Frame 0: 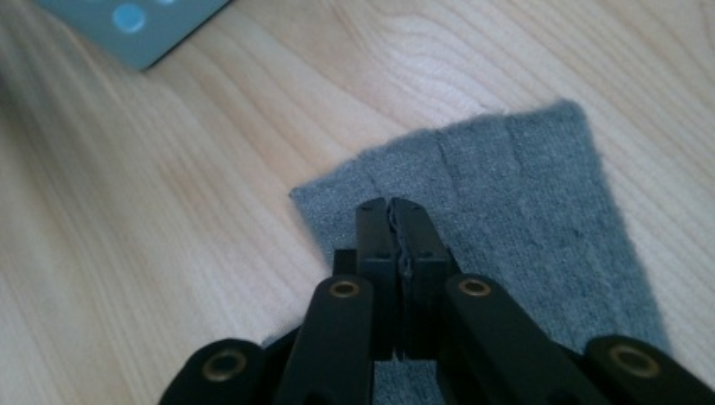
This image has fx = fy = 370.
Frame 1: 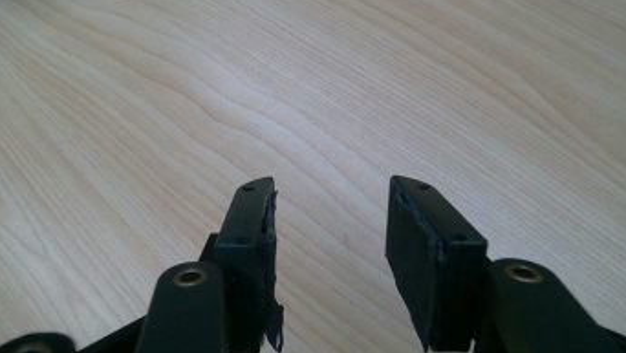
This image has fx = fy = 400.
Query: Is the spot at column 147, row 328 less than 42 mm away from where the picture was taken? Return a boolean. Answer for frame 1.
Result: false
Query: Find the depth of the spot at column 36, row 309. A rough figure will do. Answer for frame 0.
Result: 126 mm, roughly.
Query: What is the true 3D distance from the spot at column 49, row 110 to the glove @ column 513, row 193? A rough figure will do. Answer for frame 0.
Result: Around 168 mm, point to point.
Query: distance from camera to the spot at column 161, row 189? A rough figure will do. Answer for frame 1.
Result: Somewhere near 199 mm.
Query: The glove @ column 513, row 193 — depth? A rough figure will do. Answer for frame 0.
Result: Maybe 95 mm.
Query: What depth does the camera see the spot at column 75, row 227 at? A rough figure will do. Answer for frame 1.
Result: About 191 mm from the camera.
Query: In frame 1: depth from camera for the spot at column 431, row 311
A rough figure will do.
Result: The camera is 75 mm from the spot at column 431, row 311.
